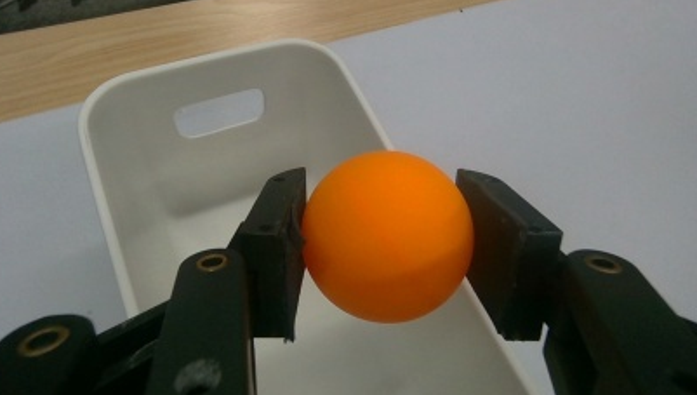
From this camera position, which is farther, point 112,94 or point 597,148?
point 597,148

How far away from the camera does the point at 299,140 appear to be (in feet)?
0.68

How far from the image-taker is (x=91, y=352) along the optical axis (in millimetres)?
58

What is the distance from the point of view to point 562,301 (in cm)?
7.2

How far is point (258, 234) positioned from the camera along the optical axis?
0.246ft

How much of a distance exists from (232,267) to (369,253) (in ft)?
0.10

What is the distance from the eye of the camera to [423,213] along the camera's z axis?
85 mm

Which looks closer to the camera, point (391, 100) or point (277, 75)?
point (277, 75)

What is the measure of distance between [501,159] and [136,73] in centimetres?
23.1

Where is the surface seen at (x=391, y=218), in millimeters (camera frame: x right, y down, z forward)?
(10, 5, 83)

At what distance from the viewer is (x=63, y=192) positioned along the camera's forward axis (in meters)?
0.22

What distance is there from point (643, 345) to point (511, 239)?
0.03 m

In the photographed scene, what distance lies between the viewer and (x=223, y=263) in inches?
2.83

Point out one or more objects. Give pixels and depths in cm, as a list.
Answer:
- bin (103, 160): 12.7 cm
- ball (388, 237): 8.2 cm

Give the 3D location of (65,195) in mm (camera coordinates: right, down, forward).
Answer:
(-169, -1, 221)

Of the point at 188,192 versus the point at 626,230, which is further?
the point at 626,230

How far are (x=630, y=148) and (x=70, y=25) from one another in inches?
17.59

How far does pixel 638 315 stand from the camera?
5.9 cm
